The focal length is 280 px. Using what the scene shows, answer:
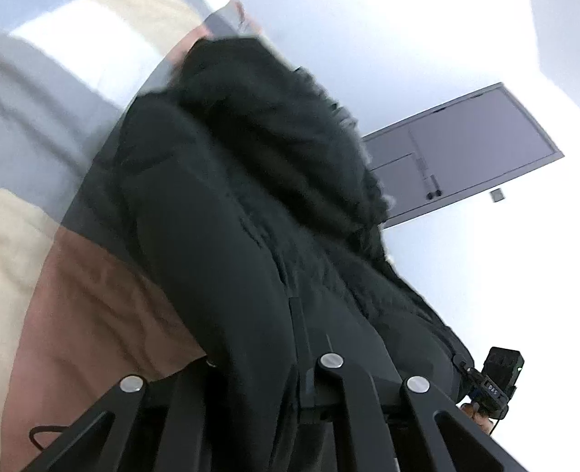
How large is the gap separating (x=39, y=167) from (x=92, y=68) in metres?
0.14

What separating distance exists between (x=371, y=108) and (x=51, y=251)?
231.0cm

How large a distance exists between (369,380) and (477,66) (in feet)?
8.38

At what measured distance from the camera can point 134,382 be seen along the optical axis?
0.06 m

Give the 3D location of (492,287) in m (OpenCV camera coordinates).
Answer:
(1.143, 0.290, 1.264)

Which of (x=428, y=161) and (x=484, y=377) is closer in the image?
(x=484, y=377)

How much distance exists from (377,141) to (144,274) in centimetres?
232.5

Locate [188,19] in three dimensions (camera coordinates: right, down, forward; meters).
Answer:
(-0.198, -0.437, 0.413)

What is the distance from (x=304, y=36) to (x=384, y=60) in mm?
601

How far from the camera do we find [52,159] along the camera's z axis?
166 mm

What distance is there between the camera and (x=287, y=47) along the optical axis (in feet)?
5.26

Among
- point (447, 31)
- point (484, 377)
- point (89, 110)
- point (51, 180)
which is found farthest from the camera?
point (447, 31)

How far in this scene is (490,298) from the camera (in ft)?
4.09

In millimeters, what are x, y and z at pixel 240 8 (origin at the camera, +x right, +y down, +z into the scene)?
(-152, -755, 694)

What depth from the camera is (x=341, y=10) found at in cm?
136.0

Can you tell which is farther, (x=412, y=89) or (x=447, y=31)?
(x=412, y=89)

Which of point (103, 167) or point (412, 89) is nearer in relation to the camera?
point (103, 167)

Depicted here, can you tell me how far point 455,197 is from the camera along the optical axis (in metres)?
1.60

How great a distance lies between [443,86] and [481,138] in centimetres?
54.8

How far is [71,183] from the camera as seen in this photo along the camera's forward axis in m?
0.18

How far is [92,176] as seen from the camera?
0.18 metres

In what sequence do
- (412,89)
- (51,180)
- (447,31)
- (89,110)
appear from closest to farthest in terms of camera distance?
(51,180) < (89,110) < (447,31) < (412,89)

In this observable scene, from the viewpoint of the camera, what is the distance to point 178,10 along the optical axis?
38.9cm
